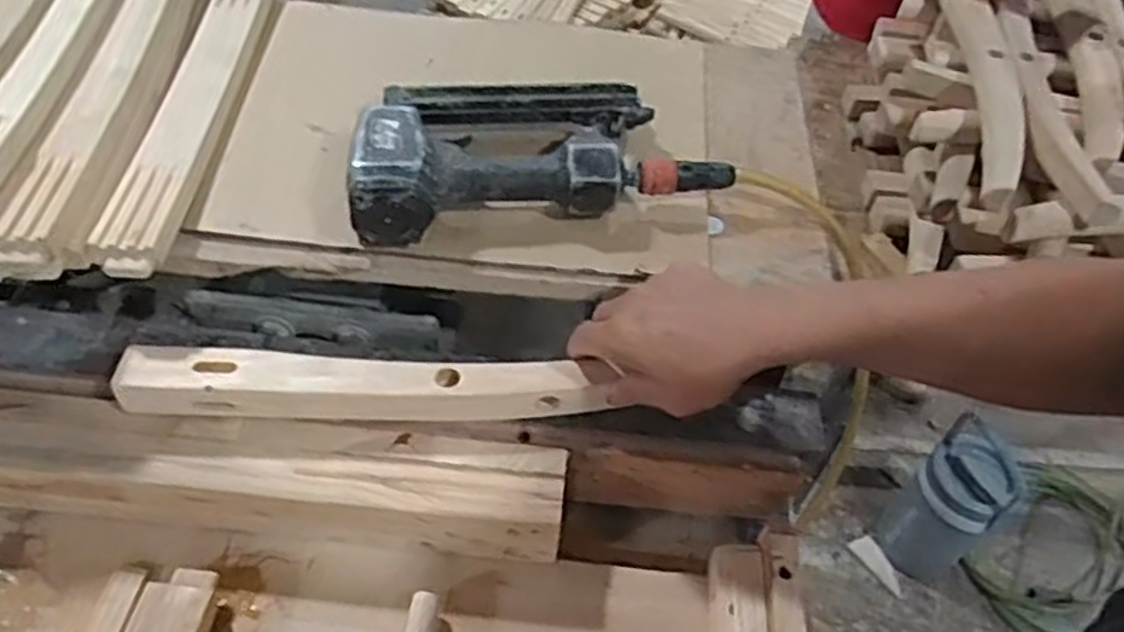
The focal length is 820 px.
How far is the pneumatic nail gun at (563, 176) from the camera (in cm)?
63.9
